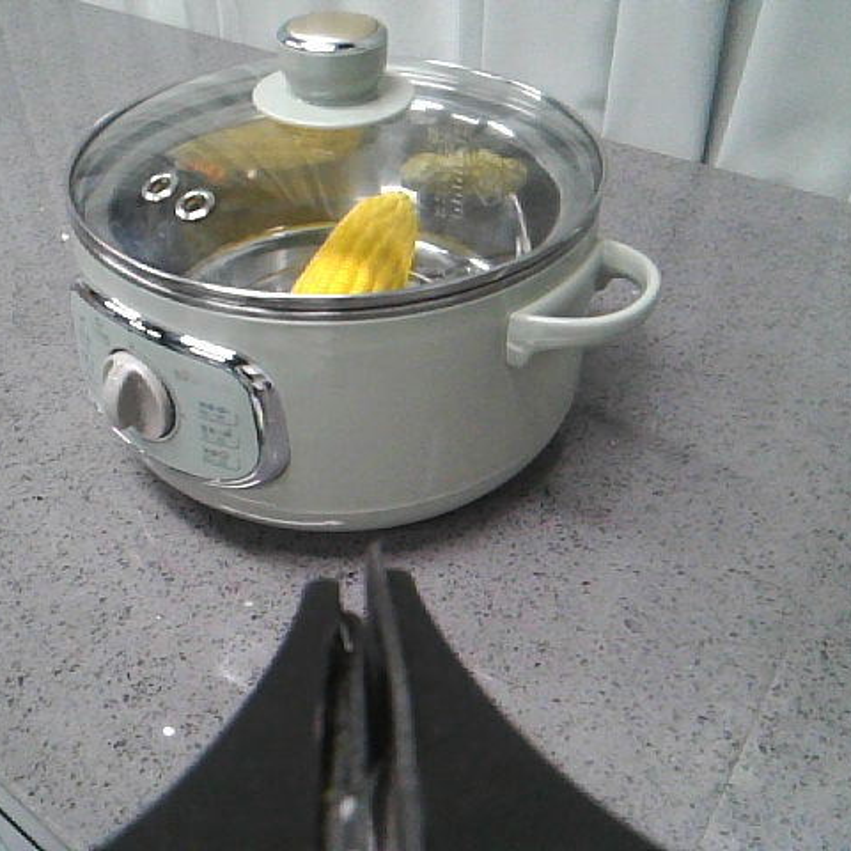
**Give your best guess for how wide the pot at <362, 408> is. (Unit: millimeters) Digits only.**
243

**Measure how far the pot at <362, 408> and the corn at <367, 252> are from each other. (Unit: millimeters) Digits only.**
122

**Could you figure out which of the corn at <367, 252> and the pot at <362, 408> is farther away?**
corn

